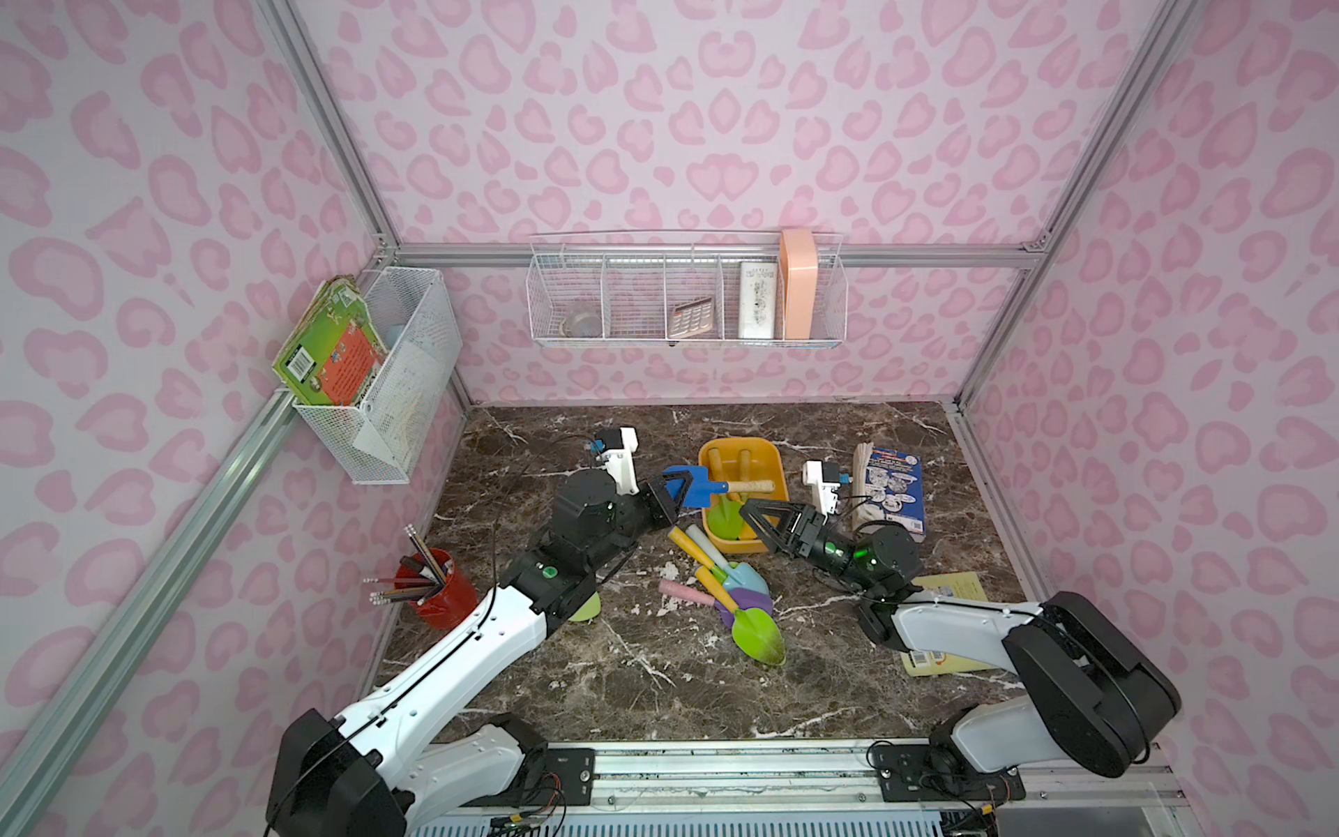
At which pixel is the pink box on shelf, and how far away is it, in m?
(799, 263), 0.828 m
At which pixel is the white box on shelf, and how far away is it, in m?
(758, 280), 0.937 m
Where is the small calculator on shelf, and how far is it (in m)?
(696, 317), 0.955 m
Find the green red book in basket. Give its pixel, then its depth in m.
(334, 352), 0.734 m
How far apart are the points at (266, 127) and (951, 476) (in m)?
1.29
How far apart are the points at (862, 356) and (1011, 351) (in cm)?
30.3
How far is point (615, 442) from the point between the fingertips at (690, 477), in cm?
12.5
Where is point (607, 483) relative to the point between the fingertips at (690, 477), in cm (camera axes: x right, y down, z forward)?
-9.1, -0.4, -16.7
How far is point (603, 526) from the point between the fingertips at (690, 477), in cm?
19.6
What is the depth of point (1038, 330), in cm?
103.0
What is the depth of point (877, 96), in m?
0.80
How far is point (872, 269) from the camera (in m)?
1.02
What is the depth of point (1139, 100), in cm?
76.6
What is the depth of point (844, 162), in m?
0.88
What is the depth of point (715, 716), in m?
0.80
